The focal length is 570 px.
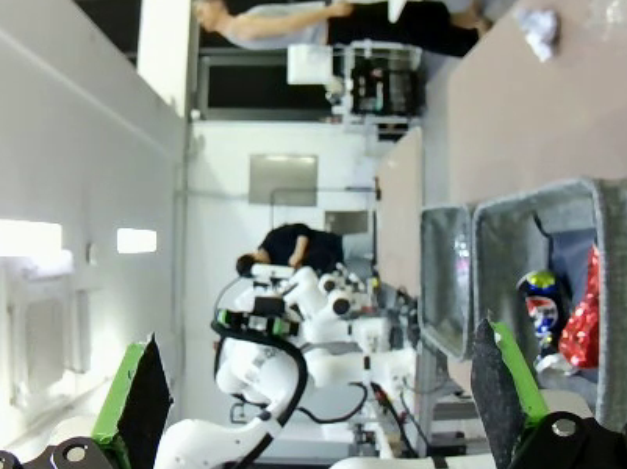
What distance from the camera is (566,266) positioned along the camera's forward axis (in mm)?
595

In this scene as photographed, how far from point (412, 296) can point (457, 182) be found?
1068 mm

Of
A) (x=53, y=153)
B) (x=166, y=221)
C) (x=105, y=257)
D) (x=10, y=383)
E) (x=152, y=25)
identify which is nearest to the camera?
(x=10, y=383)

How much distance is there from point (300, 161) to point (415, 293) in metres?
3.775

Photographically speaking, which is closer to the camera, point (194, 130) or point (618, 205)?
point (618, 205)

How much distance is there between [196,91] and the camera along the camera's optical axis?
563.9 centimetres

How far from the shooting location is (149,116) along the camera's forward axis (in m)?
4.805

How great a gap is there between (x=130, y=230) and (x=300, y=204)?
6.083 feet

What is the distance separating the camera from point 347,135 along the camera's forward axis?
572.2 cm

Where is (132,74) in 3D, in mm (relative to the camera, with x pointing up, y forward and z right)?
(1280, 4322, -1456)

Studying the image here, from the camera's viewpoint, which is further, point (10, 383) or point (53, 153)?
point (53, 153)

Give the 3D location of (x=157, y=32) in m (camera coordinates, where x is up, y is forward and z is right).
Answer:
(2.206, 5.838, -1.705)

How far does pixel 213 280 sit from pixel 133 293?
1284 millimetres

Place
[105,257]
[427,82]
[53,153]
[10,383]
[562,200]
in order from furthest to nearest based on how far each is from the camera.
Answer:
1. [427,82]
2. [105,257]
3. [53,153]
4. [10,383]
5. [562,200]

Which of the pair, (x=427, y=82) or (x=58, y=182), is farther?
(x=427, y=82)

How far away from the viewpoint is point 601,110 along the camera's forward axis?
520mm

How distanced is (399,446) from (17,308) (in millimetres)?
1949

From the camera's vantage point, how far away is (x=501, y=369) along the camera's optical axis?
0.403ft

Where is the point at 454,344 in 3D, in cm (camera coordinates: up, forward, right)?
(-17.5, 87.9, 22.2)

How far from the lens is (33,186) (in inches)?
110.06

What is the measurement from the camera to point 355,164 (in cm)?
571.0

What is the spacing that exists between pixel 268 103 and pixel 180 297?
2.123m

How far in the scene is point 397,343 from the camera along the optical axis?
94.92 inches
